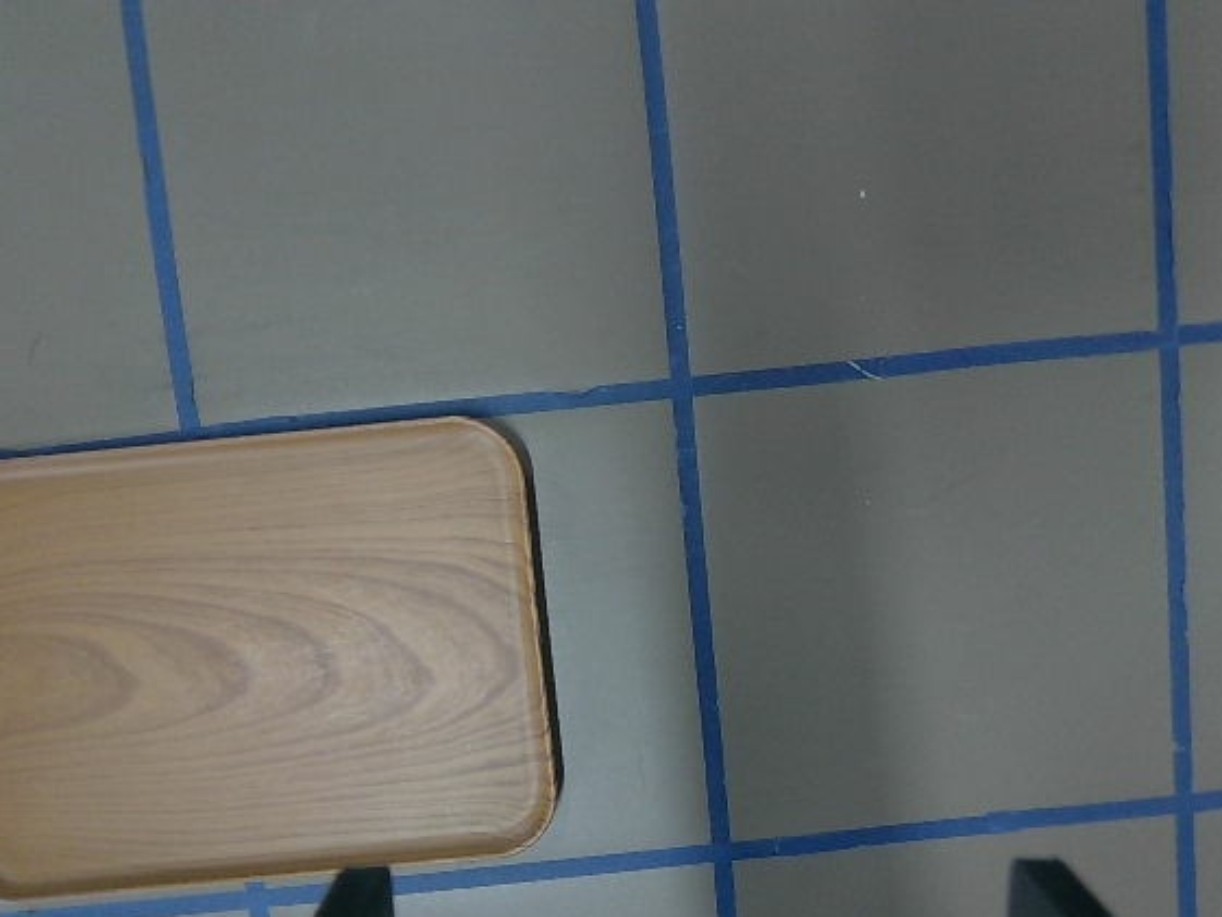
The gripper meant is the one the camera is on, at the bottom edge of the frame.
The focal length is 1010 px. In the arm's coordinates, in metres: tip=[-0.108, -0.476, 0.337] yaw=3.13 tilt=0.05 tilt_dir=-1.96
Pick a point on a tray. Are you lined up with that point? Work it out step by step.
Tray: at (225, 658)
Going straight down, the gripper lands at: (633, 595)
Offset right in the image: about -0.208 m
Offset up in the image: about -0.026 m
Image right, in the arm's axes = (cos(yaw), sin(yaw)) = (cos(3.13), sin(3.13)) = (-1.000, 0.012)
Image up, in the arm's axes = (-sin(yaw), cos(yaw)) = (-0.012, -1.000)
Move = offset right * image right + offset up * image up = -0.208 * (-1.000, 0.012) + (-0.026) * (-0.012, -1.000) = (0.208, 0.024) m
Target = tip + move = (-0.108, -0.476) + (0.208, 0.024) = (0.100, -0.452) m
Distance to move = sqrt(0.208^2 + 0.024^2) = 0.209 m
Lined up (within 0.02 m)? 0.209 >= 0.02, so no
